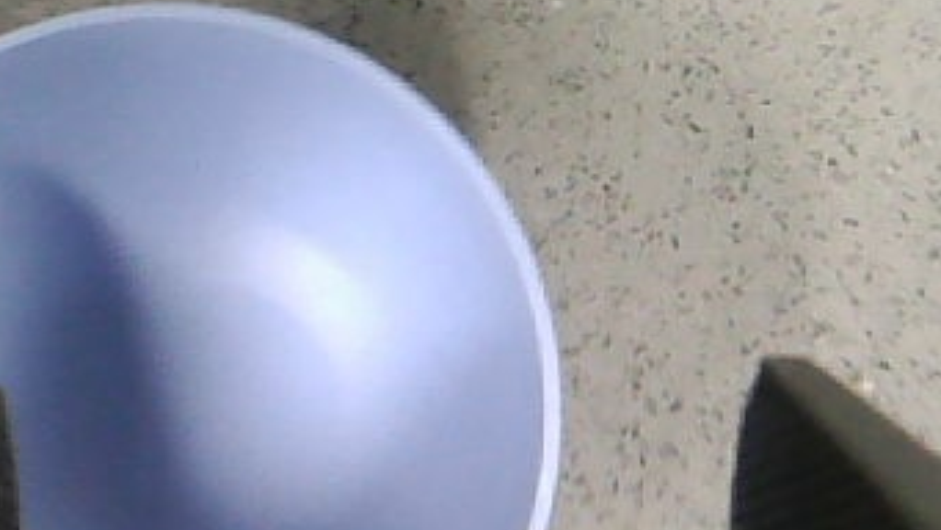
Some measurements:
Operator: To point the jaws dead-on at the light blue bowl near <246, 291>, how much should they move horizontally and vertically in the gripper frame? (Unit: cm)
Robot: 2.9 cm to the left, 7.6 cm down
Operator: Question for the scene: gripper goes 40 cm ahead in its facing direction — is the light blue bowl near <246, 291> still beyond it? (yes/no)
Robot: no
